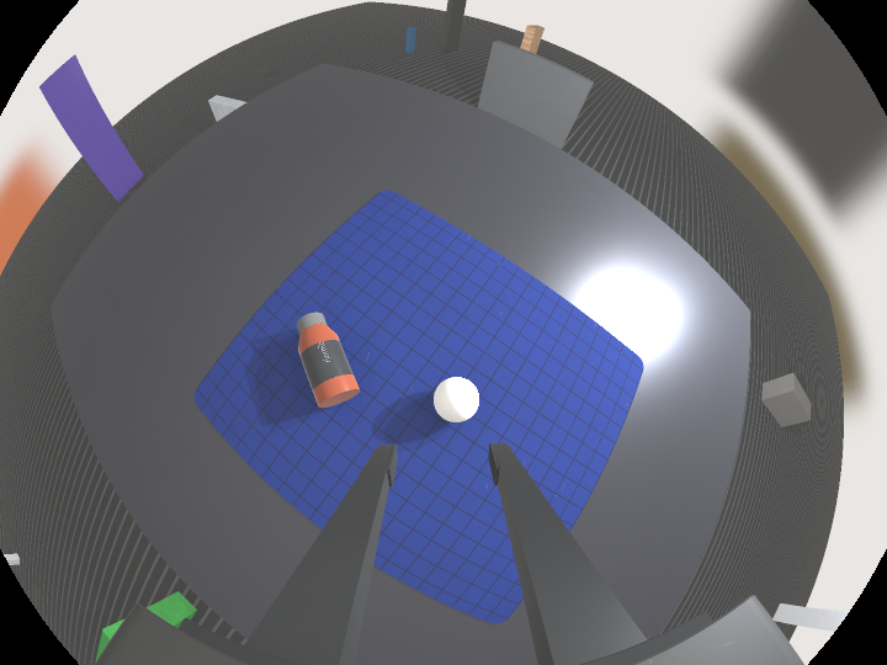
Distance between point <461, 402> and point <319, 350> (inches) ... 5.3 inches
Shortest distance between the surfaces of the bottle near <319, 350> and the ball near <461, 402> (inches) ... 2.7 inches
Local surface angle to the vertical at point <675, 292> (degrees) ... 90 deg
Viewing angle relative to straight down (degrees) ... 21 deg
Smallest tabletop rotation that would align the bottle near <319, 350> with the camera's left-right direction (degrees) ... 63 deg
